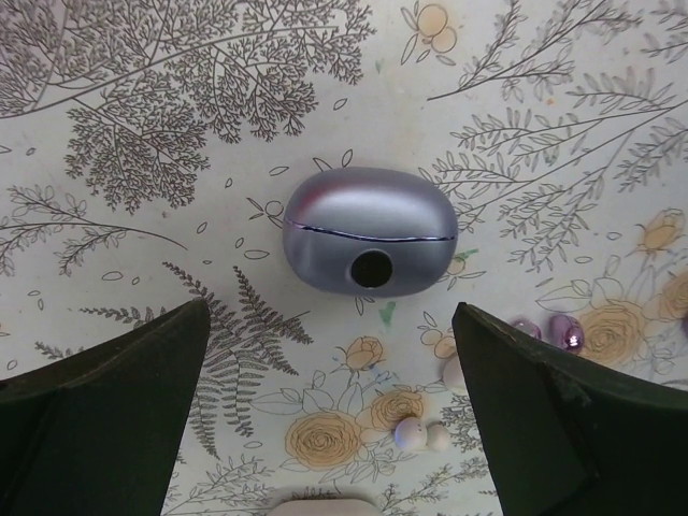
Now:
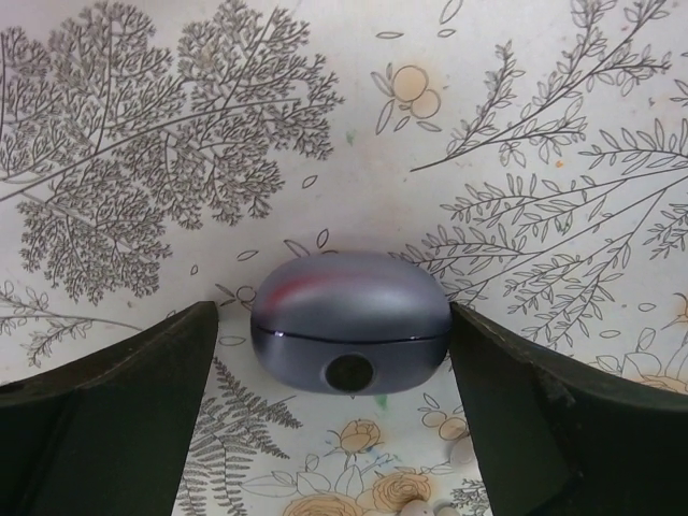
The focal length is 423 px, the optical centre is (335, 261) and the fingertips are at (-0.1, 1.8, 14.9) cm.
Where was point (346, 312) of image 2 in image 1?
[371, 213]
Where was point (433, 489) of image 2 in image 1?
[425, 407]
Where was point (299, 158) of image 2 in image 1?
[333, 81]
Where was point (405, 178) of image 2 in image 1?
[422, 107]
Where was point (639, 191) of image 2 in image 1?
[612, 130]
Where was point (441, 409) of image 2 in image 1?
[438, 327]
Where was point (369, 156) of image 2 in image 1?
[393, 84]
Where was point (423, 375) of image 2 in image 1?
[431, 277]
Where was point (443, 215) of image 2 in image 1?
[452, 142]
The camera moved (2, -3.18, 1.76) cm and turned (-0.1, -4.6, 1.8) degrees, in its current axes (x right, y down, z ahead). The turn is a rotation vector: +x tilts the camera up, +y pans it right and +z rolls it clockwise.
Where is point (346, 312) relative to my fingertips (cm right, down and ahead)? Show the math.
Match in image 1: (371, 213)
Lens distortion: small
Without the rotation = (371, 213) rotated by (0.1, 4.6, -1.8) degrees = (404, 210)
Shift in y = 210 - 312 = -102 px
Pixels from centre = 210 - 261 = -51 px
Depth = (focal length · move down - pixels from centre · move ahead) / shift = (423 · (-3.18) - (-51) · 1.76) / (-102) = (-1345.14 - (-89.76)) / (-102) = -1255.38 / (-102) = 12.3 cm
Right of the camera = (x - centre x) · depth / focal length = (346 - 335) · 12.3 / 423 = 0.3 cm
Down from the camera = (y - centre y) · depth / focal length = (312 - 261) · 12.3 / 423 = 1.5 cm
Offset = (right, down, depth) - fingertips = (0.3, 1.5, 12.3) - (-0.1, 1.8, 14.9) = (0.4, -0.3, -2.6) cm
If I closed now, would that point be between the fingertips? no
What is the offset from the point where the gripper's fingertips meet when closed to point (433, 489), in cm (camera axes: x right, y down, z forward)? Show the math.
Match in image 1: (425, 407)
Lens distortion: small
Without the rotation = (425, 407) rotated by (0.1, 4.6, -1.8) degrees = (466, 406)
Shift in y = 406 - 489 = -83 px
Pixels from centre = 406 - 261 = 145 px
Depth = (focal length · move down - pixels from centre · move ahead) / shift = (423 · (-3.18) - 145 · 1.76) / (-83) = (-1345.14 - 255.2) / (-83) = -1600.34 / (-83) = 19.3 cm
Right of the camera = (x - centre x) · depth / focal length = (433 - 335) · 19.3 / 423 = 4.5 cm
Down from the camera = (y - centre y) · depth / focal length = (489 - 261) · 19.3 / 423 = 10.4 cm
Offset = (right, down, depth) - fingertips = (4.5, 10.4, 19.3) - (-0.1, 1.8, 14.9) = (4.6, 8.6, 4.4) cm
If I closed now, would that point be between the fingertips? no
